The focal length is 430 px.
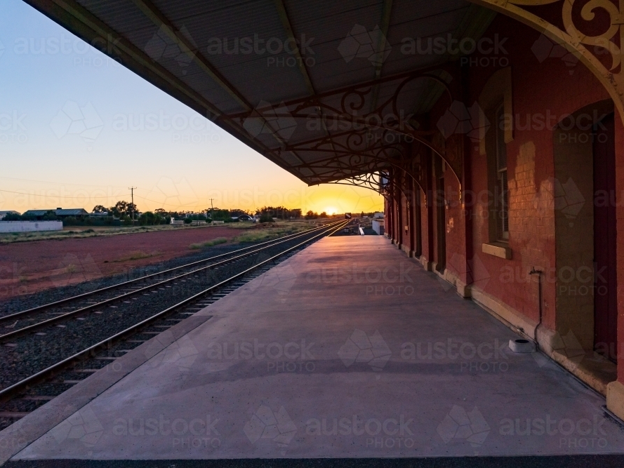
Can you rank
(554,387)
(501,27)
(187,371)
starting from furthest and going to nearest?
(501,27), (187,371), (554,387)

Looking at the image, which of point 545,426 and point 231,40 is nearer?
point 545,426

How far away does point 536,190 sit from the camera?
5.22 metres

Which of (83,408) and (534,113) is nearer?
(83,408)

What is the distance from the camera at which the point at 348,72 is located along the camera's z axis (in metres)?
7.78

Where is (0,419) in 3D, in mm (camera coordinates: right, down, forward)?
(-3187, 1903, 4501)

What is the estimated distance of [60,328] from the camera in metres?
8.27

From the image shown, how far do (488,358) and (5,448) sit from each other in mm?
4707

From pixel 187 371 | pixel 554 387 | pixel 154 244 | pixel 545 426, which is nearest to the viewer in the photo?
pixel 545 426

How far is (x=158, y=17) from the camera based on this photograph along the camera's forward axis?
474cm

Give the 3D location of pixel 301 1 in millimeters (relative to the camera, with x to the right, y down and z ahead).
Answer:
(-120, -2697, 5030)

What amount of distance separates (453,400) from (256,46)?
501cm

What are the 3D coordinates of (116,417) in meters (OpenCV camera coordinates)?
(-1.77, 1.65, 3.95)

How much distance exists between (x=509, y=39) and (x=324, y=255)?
13558 mm

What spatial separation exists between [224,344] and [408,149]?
39.7ft

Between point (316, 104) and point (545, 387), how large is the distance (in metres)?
6.25

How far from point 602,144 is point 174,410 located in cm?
493

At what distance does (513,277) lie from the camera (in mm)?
6092

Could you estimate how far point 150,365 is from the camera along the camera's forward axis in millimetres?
5363

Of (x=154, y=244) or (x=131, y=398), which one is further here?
(x=154, y=244)

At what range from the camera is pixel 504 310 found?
6405 millimetres

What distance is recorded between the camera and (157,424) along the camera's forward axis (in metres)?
3.77

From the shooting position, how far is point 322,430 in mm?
3530
